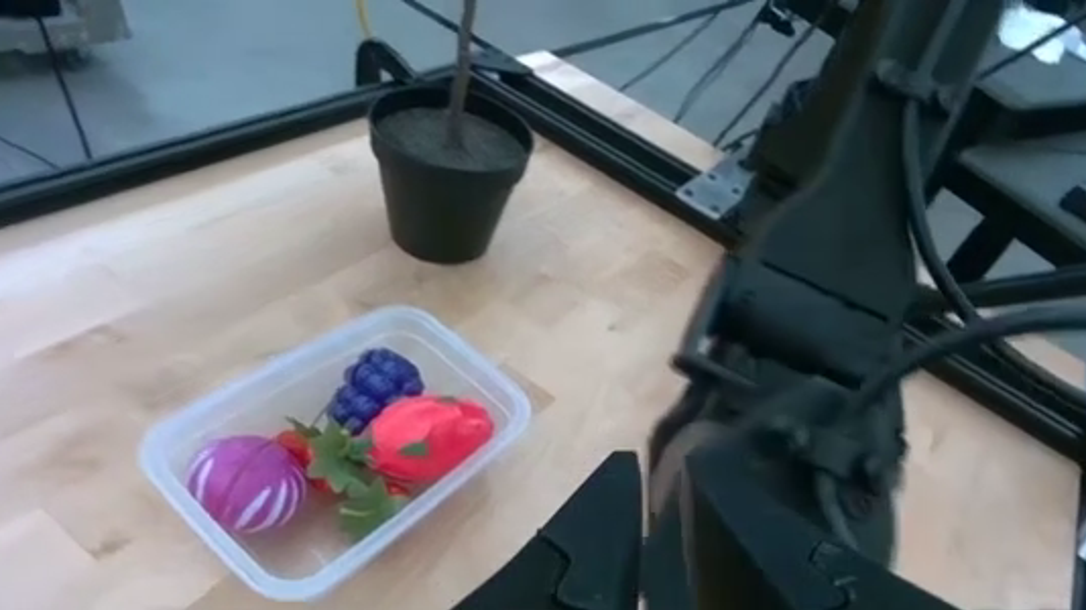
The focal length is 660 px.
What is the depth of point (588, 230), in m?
0.618
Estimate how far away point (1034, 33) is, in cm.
96.3
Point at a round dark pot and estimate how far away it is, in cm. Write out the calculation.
Pixel: (450, 171)
Edge pixels: (381, 174), (521, 174)
Span in pixels = 521 - 381 = 140 px
Actual span: about 10.2 cm
Distance = focal length * actual span / span in pixels = 660 * 10.2 / 140 = 48.1 cm
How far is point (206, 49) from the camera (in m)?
2.277
